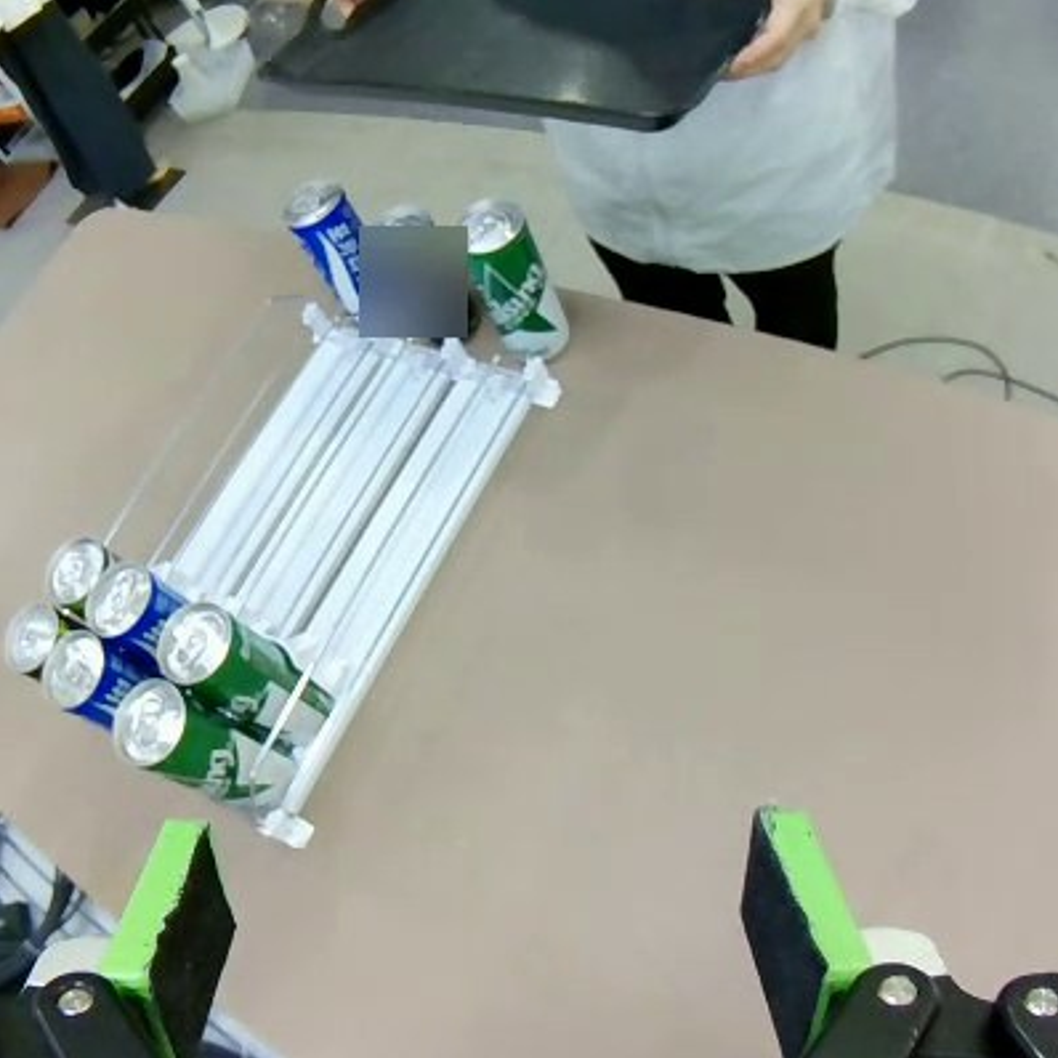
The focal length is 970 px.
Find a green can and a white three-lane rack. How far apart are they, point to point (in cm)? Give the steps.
Green can: pixel (509, 269), depth ≈ 64.6 cm
White three-lane rack: pixel (330, 501), depth ≈ 72.8 cm
Difference in the image plane ≈ 20.6 cm
Depth difference = 72.8 - 64.6 = 8.2 cm
Total distance = √(difference in the image plane² + depth difference²) = √(20.6² + 8.2²) = 22.2 cm
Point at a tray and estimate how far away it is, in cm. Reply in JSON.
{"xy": [554, 17], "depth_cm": 61.0}
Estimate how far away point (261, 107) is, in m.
2.699
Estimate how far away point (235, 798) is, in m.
0.589
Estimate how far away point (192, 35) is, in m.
2.777
